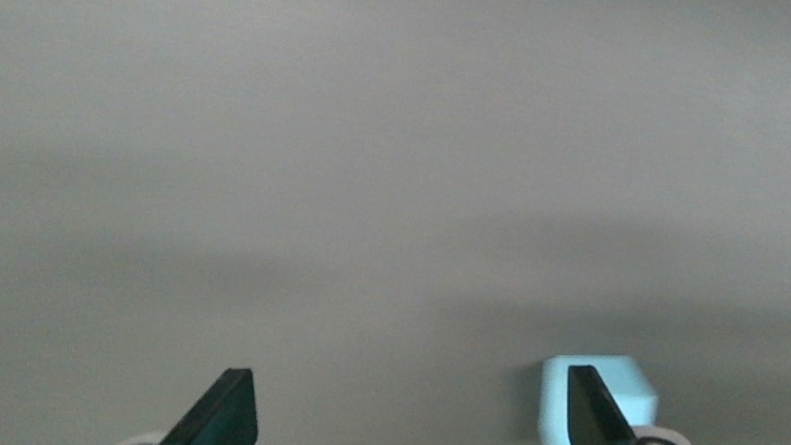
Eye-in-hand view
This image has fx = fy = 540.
1. What distance is the blue block from the robot's fingertips (cm)?
28.3 cm
